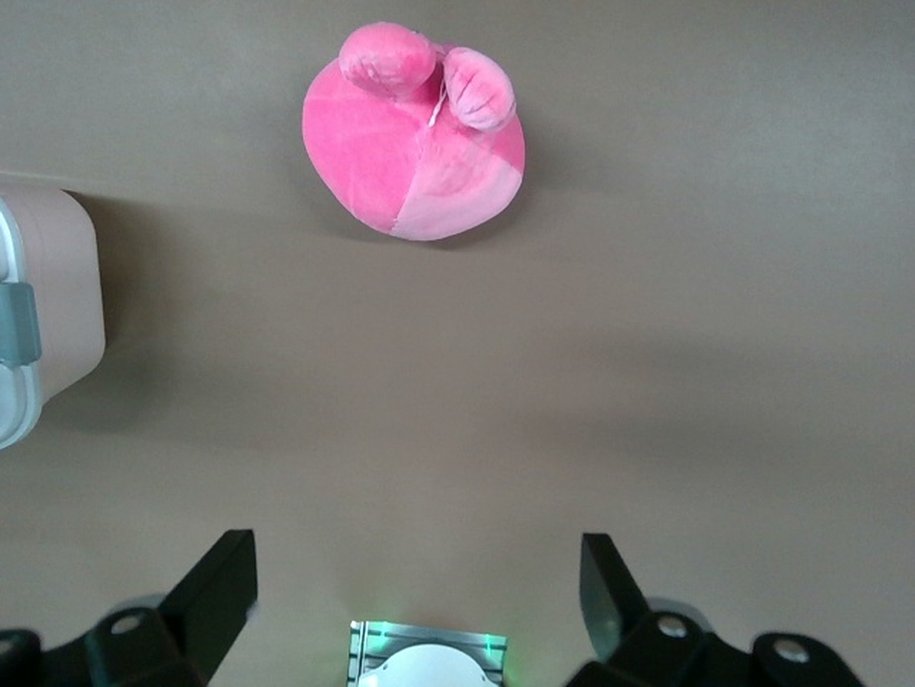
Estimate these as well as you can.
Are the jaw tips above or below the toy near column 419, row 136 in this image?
Below.
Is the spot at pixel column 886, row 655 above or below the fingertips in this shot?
Below.
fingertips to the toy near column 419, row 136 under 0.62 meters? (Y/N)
Y.
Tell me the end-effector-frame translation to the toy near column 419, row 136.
Left: 0.016 meters, up: 0.178 meters and forward: 0.240 meters.
